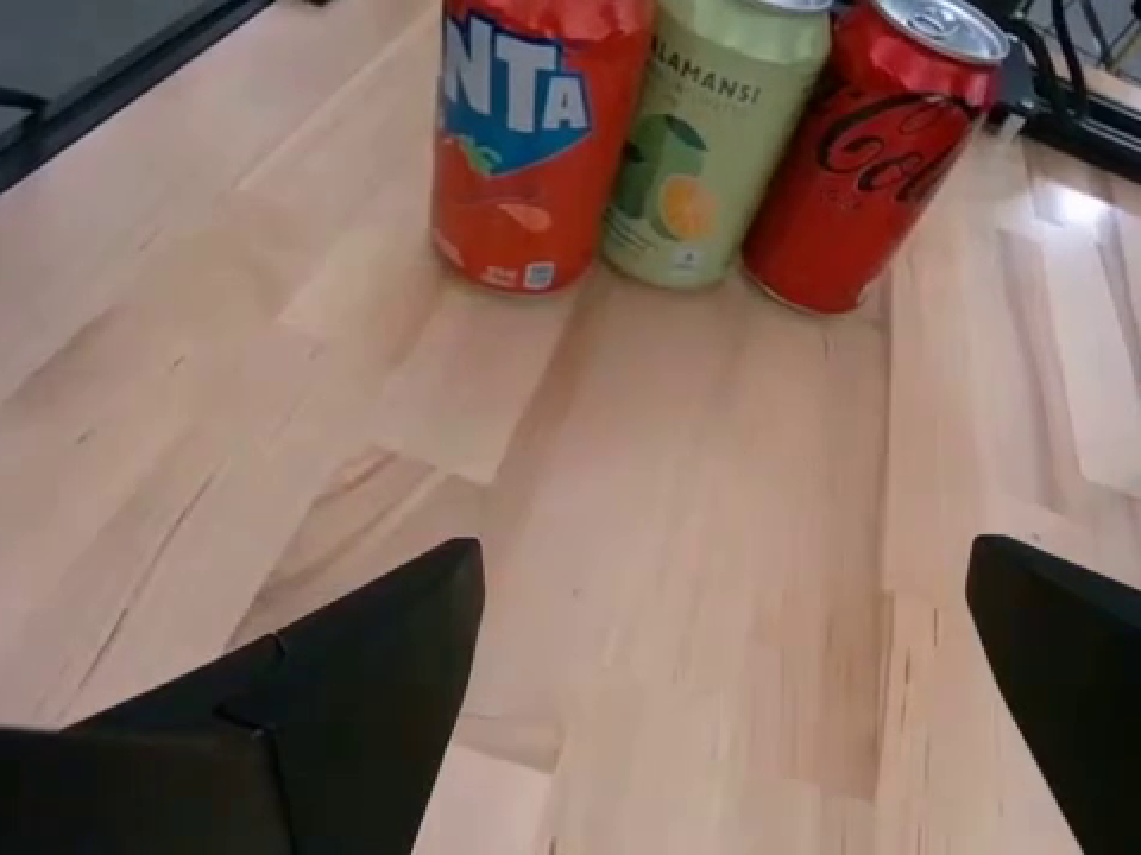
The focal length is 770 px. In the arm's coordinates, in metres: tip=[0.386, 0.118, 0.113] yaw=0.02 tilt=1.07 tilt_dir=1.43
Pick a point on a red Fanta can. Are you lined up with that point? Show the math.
Red Fanta can: at (543, 58)
Where the gripper would land if lowered vertically: (568, 796)
Error right in the image ≈ -0.043 m
Error up in the image ≈ 0.172 m
Image right, in the arm's axes = (cos(yaw), sin(yaw)) = (cos(0.02), sin(0.02)) = (1.000, 0.020)
Image up, in the arm's axes = (-sin(yaw), cos(yaw)) = (-0.020, 1.000)
Move = error right × image right + error up × image up = -0.043 × (1.000, 0.020) + 0.172 × (-0.020, 1.000) = (-0.046, 0.171) m
Goal = tip + move = (0.386, 0.118) + (-0.046, 0.171) = (0.340, 0.289) m
Length of the move = √((-0.046)² + 0.171²) = 0.177 m
Lined up (within 0.02 m)? 0.177 ≥ 0.02, so no
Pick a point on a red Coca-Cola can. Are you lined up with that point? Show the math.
Red Coca-Cola can: at (897, 108)
Where the gripper would land if lowered vertically: (568, 796)
Error right in the image ≈ 0.078 m
Error up in the image ≈ 0.204 m
Image right, in the arm's axes = (cos(yaw), sin(yaw)) = (cos(0.02), sin(0.02)) = (1.000, 0.020)
Image up, in the arm's axes = (-sin(yaw), cos(yaw)) = (-0.020, 1.000)
Move = error right × image right + error up × image up = 0.078 × (1.000, 0.020) + 0.204 × (-0.020, 1.000) = (0.074, 0.206) m
Goal = tip + move = (0.386, 0.118) + (0.074, 0.206) = (0.460, 0.324) m
Length of the move = √(0.074² + 0.206²) = 0.219 m
Lined up (within 0.02 m)? 0.219 ≥ 0.02, so no
